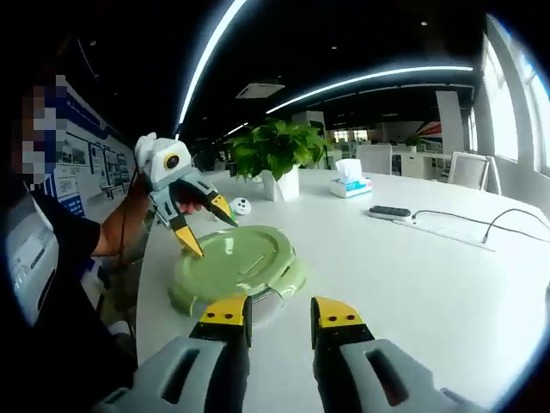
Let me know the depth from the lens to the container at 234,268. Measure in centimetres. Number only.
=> 21
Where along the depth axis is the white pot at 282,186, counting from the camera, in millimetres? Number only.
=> 677
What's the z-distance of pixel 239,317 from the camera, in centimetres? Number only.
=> 8
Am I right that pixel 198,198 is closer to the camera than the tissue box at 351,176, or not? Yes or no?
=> yes
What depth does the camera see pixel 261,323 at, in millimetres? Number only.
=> 201
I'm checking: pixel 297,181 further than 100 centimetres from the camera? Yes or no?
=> no
